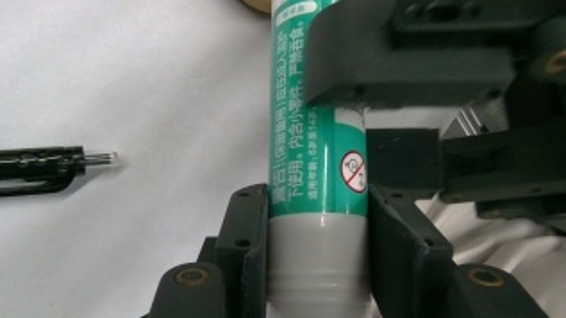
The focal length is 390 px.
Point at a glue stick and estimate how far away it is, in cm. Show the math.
Pixel: (318, 134)
Endpoints: (270, 165), (365, 166)
Size in the image = sqrt((365 - 270)**2 + (166 - 165)**2) = 95 px
Physical size ~ 2.3 cm
Distance from the camera = focal length * physical size / size in the image = 390 * 2.3 / 95 = 9.4 cm
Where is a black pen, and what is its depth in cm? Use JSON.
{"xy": [0, 168], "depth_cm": 12.7}
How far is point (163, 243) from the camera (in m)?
0.159
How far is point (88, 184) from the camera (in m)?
0.146
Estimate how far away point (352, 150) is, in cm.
9.0
